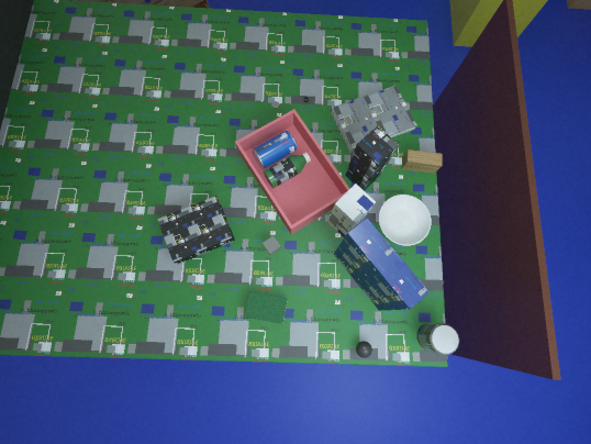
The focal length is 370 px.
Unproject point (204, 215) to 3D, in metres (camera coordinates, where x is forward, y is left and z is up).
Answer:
(1.045, 0.250, 0.017)

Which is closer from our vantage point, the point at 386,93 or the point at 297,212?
the point at 297,212

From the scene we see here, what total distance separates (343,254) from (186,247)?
0.424 m

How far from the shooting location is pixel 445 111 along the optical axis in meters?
1.630

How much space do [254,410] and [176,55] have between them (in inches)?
55.39

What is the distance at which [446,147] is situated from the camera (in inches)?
63.10

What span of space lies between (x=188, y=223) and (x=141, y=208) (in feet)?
0.552

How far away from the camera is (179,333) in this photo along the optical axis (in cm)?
101.4

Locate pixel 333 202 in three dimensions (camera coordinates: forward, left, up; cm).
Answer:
(102.7, -10.5, 5.3)

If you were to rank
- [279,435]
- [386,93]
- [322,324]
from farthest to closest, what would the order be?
[279,435]
[386,93]
[322,324]

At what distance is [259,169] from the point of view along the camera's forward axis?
112.6cm

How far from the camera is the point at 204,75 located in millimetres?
1205

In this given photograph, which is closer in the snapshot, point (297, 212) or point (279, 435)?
point (297, 212)

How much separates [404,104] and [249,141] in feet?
1.635

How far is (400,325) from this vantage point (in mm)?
1021

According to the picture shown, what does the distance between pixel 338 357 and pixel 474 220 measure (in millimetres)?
722

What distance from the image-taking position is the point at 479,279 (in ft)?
4.170

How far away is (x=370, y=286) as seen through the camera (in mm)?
925

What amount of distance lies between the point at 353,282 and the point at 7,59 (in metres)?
1.240

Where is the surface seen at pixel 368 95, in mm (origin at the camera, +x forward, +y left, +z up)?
(1168, -231, 400)

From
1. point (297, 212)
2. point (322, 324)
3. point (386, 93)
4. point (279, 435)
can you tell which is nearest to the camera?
point (322, 324)

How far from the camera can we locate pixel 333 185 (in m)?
1.115
